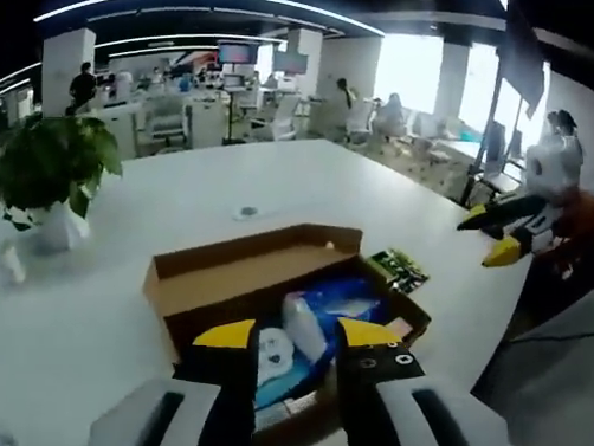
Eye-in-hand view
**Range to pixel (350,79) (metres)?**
about 5.29 m

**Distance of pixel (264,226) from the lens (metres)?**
about 0.57 m

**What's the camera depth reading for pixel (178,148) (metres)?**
about 2.84 m

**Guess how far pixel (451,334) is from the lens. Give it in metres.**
about 0.34 m

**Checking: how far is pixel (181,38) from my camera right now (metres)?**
about 4.67 m

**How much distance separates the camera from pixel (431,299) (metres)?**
about 0.41 m

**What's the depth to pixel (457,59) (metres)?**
about 3.33 m

